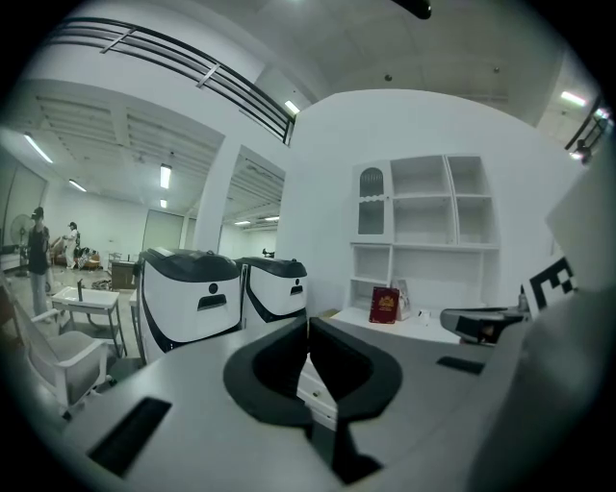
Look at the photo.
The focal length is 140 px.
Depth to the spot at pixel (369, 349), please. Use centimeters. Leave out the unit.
6.1
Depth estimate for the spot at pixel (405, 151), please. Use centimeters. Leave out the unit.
104.7
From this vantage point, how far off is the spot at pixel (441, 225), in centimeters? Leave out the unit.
87.2
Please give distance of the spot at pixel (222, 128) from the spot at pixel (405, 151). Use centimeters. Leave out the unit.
195.7
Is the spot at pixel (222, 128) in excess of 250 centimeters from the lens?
Nope.
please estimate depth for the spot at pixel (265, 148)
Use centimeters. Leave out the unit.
176.1
